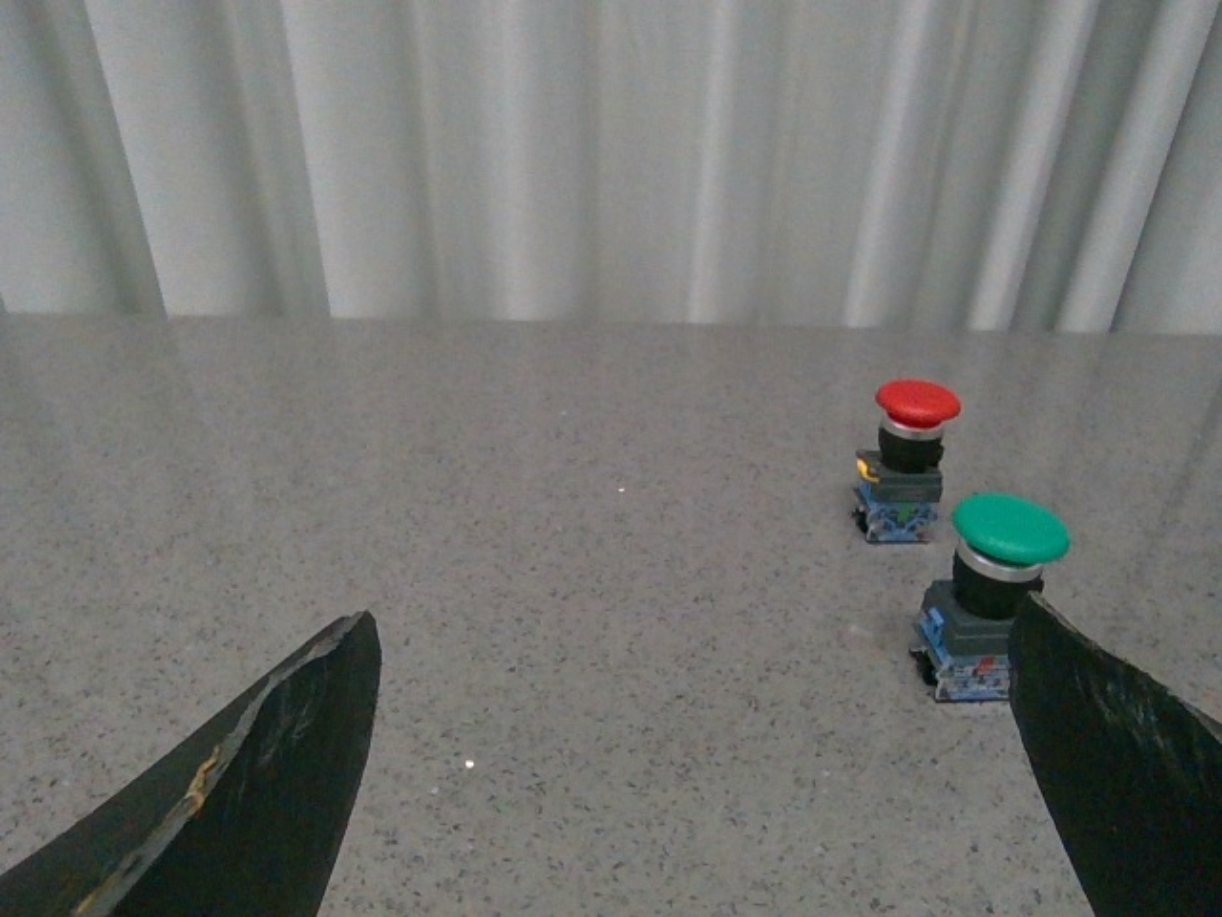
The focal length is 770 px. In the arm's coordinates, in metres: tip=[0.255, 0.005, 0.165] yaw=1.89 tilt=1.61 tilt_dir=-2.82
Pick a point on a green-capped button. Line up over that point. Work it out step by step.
Green-capped button: at (1007, 526)
Spot straight below the gripper: below the picture
Offset right in the picture ≈ 0.129 m
Offset up in the picture ≈ 0.142 m
Picture right, in the arm's axes = (cos(yaw), sin(yaw)) = (cos(1.89), sin(1.89)) = (-0.314, 0.949)
Picture up, in the arm's axes = (-sin(yaw), cos(yaw)) = (-0.949, -0.314)
Move = offset right × picture right + offset up × picture up = 0.129 × (-0.314, 0.949) + 0.142 × (-0.949, -0.314) = (-0.175, 0.078) m
Target = tip + move = (0.255, 0.005) + (-0.175, 0.078) = (0.080, 0.083) m
Length of the move = √((-0.175)² + 0.078²) = 0.192 m
Already lined up (within 0.02 m)? 0.192 ≥ 0.02, so no
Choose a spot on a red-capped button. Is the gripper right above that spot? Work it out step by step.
Red-capped button: at (913, 402)
Spot straight below the gripper: below the picture
Offset right in the picture ≈ 0.133 m
Offset up in the picture ≈ 0.245 m
Picture right, in the arm's axes = (cos(yaw), sin(yaw)) = (cos(1.89), sin(1.89)) = (-0.314, 0.949)
Picture up, in the arm's axes = (-sin(yaw), cos(yaw)) = (-0.949, -0.314)
Move = offset right × picture right + offset up × picture up = 0.133 × (-0.314, 0.949) + 0.245 × (-0.949, -0.314) = (-0.274, 0.049) m
Target = tip + move = (0.255, 0.005) + (-0.274, 0.049) = (-0.019, 0.054) m
Length of the move = √((-0.274)² + 0.049²) = 0.278 m
Lined up (within 0.02 m)? 0.278 ≥ 0.02, so no
